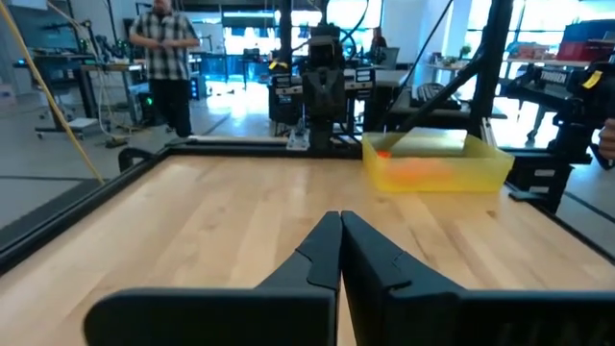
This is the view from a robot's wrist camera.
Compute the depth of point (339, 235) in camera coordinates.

8 cm

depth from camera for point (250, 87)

496 cm

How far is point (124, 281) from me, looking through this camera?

34 cm

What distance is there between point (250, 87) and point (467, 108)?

441 cm

